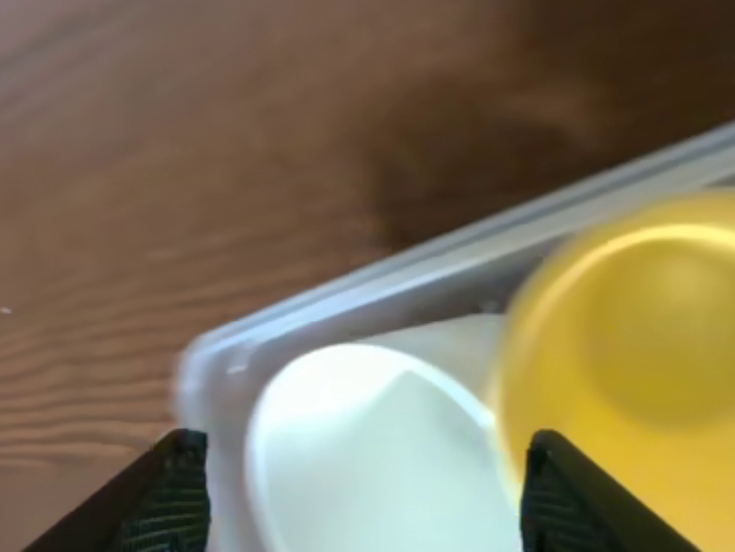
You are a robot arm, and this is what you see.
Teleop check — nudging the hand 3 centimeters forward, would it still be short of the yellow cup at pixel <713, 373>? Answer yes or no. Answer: yes
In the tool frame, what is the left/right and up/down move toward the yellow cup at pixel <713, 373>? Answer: 9.9 centimeters to the right / 4.0 centimeters down
